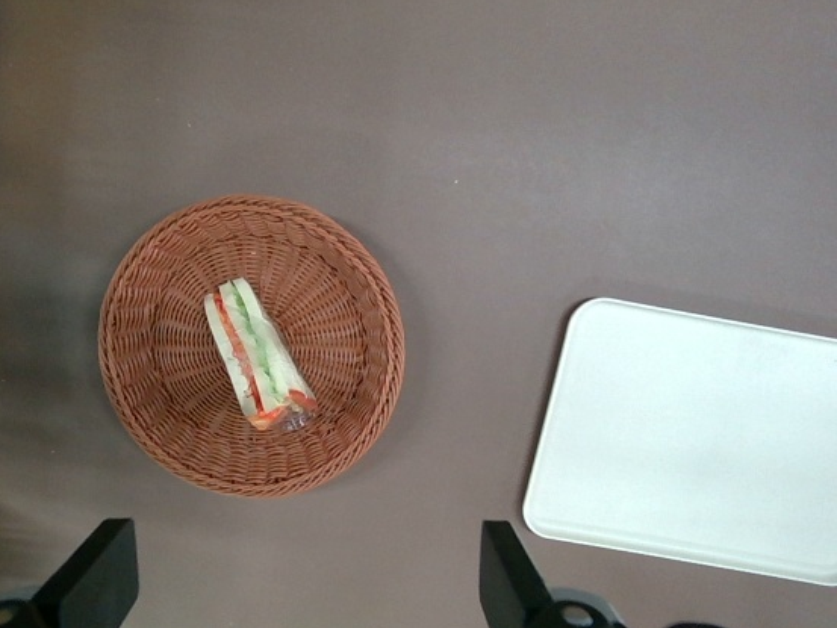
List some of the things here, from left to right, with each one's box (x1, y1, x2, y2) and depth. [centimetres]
- brown wicker basket: [100, 197, 404, 496]; 58.7 cm
- wrapped sandwich: [204, 278, 316, 431]; 50.1 cm
- white tray: [524, 298, 837, 586]; 61.2 cm

